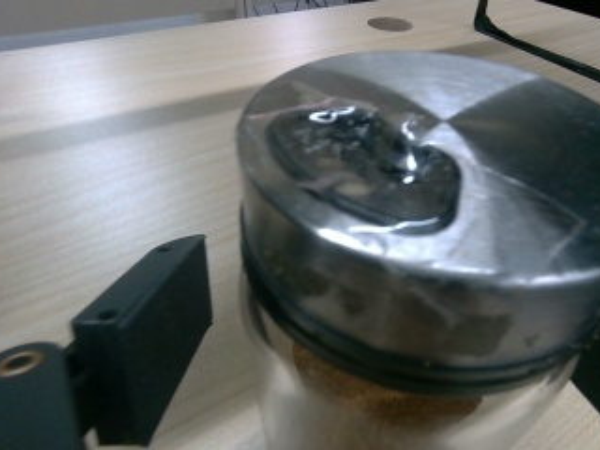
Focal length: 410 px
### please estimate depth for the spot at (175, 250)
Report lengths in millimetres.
The depth is 88 millimetres.

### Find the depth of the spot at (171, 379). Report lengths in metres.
0.080 metres from the camera.

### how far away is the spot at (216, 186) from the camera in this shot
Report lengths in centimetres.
Estimated at 22.9 centimetres.

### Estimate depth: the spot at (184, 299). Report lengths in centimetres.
I'd say 8.5 centimetres.

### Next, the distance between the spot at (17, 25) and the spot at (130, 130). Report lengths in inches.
Roughly 56.9 inches in a straight line.

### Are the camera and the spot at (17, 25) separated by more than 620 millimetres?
Yes

